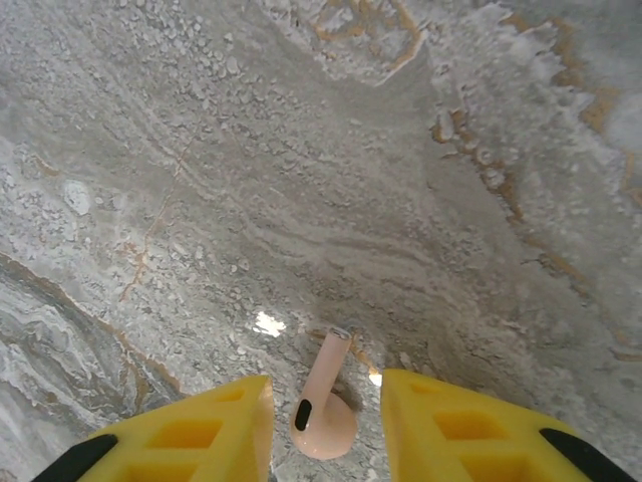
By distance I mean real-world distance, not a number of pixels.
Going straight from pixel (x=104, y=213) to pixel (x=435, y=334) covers 3.8 inches.
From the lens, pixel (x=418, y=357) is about 3.6 inches away.
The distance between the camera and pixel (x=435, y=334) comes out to 3.5 inches.
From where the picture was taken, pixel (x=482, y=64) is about 2.8 inches away.
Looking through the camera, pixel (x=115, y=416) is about 5.4 inches away.
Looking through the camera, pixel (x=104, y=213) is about 4.5 inches away.
